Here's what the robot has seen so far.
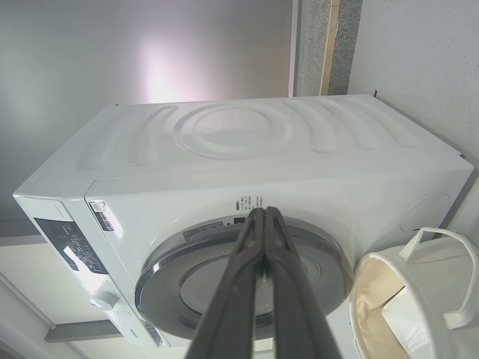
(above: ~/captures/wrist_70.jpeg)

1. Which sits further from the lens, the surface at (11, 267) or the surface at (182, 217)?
The surface at (11, 267).
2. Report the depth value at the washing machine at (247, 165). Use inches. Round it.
18 inches.
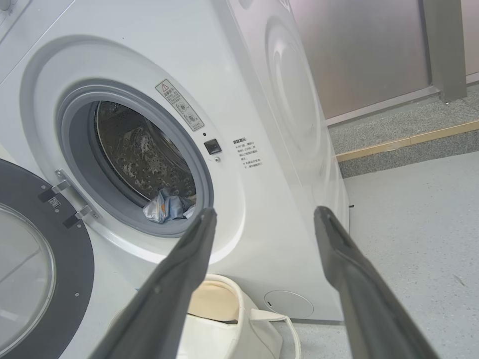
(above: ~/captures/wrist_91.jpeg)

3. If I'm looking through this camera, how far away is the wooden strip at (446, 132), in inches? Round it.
31 inches.
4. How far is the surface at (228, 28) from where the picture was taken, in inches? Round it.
12 inches.
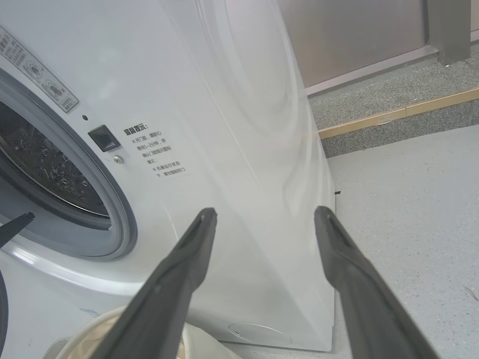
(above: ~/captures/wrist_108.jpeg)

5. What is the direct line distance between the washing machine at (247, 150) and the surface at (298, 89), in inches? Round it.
12 inches.
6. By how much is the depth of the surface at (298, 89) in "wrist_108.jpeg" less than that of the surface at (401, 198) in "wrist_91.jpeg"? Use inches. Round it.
11 inches.
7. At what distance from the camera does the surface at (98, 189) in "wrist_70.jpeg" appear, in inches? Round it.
17 inches.
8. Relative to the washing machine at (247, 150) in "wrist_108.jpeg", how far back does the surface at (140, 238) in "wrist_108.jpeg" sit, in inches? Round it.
4 inches.
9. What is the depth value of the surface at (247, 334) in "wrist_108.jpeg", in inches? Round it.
17 inches.
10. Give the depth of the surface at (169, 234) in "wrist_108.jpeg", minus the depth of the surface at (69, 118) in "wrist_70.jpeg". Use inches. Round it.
-38 inches.
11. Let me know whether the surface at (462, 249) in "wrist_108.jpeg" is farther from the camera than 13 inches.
Yes.
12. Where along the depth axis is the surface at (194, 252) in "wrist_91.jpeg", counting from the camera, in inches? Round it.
3 inches.
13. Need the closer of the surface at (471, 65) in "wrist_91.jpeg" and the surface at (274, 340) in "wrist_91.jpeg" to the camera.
The surface at (274, 340) in "wrist_91.jpeg".
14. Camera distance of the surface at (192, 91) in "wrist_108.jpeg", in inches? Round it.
7 inches.
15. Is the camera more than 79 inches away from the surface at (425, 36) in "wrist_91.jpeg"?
No.
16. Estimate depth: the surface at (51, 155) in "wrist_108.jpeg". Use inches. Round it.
18 inches.
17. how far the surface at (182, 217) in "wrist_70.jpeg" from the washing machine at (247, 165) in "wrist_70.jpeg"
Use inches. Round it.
6 inches.
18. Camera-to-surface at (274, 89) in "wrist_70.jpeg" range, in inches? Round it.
49 inches.
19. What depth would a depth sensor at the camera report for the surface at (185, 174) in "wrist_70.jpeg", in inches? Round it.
17 inches.
